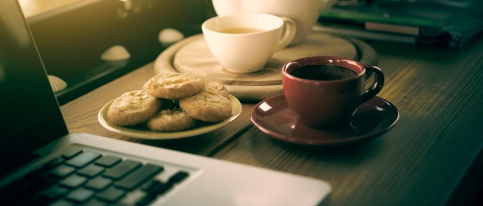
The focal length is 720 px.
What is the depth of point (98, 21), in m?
0.955
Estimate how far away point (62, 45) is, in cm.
89.8
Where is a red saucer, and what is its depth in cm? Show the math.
Pixel: (343, 134)
Edges: (252, 121), (395, 122)
Apparent size = sqrt((395 - 252)**2 + (122 - 121)**2) = 143 px
True size ~ 14.4 cm
Distance from the camera = focal length * true size / apparent size = 720 * 14.4 / 143 = 72.5 cm
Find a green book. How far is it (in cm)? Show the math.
Pixel: (384, 16)
Edges: (320, 12), (445, 21)
Apparent size = sqrt((445 - 320)**2 + (21 - 12)**2) = 125 px
True size ~ 17.7 cm
Distance from the camera = focal length * true size / apparent size = 720 * 17.7 / 125 = 102.0 cm
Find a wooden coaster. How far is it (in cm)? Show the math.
Pixel: (268, 74)
Edges: (156, 70), (376, 55)
Apparent size = sqrt((376 - 156)**2 + (70 - 55)**2) = 221 px
True size ~ 28.2 cm
Distance from the camera = focal length * true size / apparent size = 720 * 28.2 / 221 = 91.9 cm
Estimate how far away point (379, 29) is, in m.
1.031
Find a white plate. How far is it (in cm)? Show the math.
Pixel: (166, 135)
Edges: (100, 124), (239, 114)
Apparent size = sqrt((239 - 100)**2 + (124 - 114)**2) = 139 px
True size ~ 13.8 cm
Distance from the camera = focal length * true size / apparent size = 720 * 13.8 / 139 = 71.5 cm
